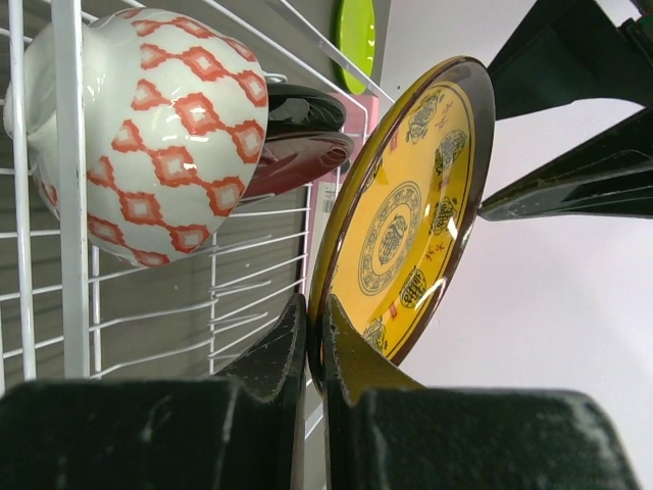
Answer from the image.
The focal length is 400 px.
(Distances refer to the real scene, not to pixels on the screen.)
The distance of the point at (354,129) from the point at (251,241) is about 20.0 cm.
Comparing the point at (395,470) with the point at (496,288), the object at greater depth is the point at (496,288).
Measured from the camera, the farther of the point at (251,241) and the point at (83,150) is the point at (251,241).
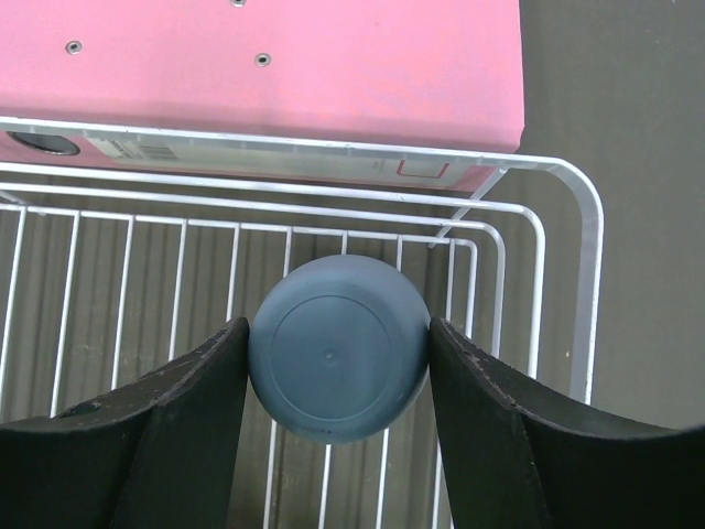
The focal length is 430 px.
The distance of the point at (658,164) from the point at (96,94) is about 31.1 cm.
Comparing the point at (458,306) with the point at (96,94), the object at greater depth is the point at (458,306).
Measured from the camera, the farther of the point at (522,319) and the point at (575,412) is the point at (522,319).
